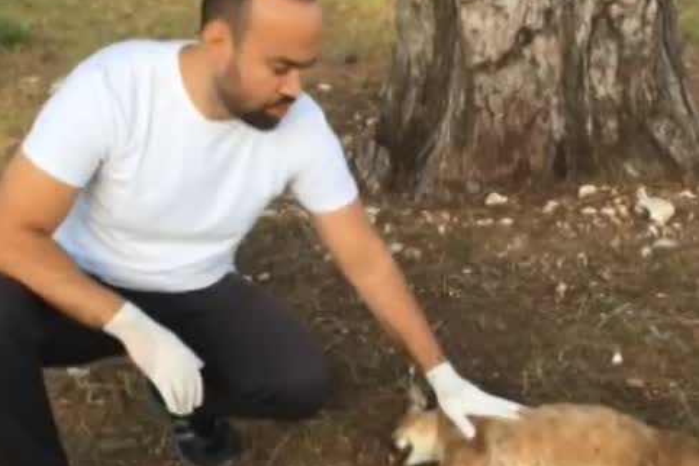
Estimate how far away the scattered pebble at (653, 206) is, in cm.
400.4
